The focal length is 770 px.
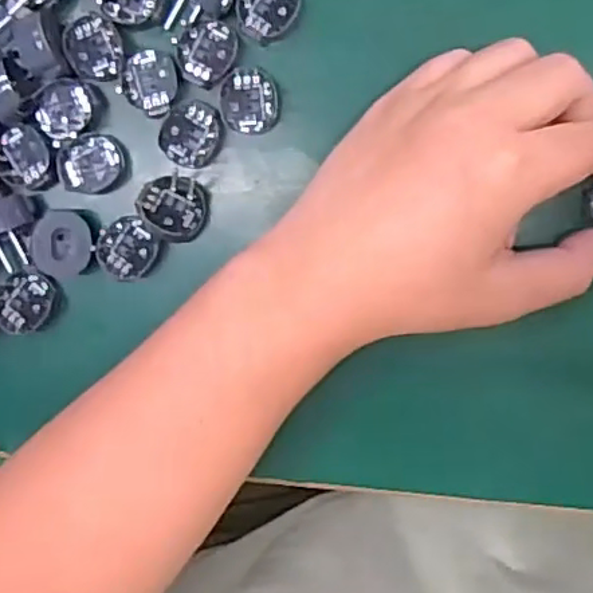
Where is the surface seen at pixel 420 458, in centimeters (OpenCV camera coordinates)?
(5.6, 7.2, 35.8)

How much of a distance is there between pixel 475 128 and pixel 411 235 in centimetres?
4.5

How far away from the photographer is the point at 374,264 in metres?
0.28

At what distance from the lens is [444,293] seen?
28.5 cm

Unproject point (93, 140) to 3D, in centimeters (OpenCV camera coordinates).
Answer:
(-9.0, -6.9, 33.2)

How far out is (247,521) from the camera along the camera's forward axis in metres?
0.48

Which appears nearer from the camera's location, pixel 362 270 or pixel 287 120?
pixel 362 270

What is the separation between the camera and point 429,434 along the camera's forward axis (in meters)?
0.36

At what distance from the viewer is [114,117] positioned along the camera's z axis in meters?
0.33

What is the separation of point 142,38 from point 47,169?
0.234 ft

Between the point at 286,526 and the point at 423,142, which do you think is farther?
the point at 286,526

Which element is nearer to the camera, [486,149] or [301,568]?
[486,149]

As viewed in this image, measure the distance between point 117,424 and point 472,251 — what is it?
5.91 inches

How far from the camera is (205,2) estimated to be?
12.19 inches

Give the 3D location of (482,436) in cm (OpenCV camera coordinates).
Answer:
(8.4, 6.3, 35.9)

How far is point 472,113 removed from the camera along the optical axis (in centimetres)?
27.5

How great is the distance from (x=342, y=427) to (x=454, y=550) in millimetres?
103

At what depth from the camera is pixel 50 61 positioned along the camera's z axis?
1.046 feet

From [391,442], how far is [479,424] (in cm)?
4.1

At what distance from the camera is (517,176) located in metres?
0.27

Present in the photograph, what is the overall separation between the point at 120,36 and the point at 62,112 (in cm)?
4.2

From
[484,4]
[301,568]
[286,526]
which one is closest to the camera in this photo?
[484,4]

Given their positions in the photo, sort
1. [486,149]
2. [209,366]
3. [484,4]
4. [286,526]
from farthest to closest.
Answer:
[286,526] → [484,4] → [209,366] → [486,149]
